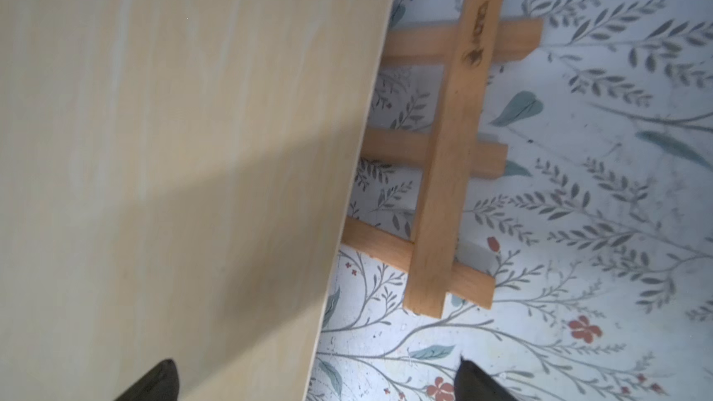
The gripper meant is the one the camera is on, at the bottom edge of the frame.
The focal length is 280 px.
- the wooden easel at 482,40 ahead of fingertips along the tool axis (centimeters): 13
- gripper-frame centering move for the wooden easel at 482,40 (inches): 4 right, 4 up
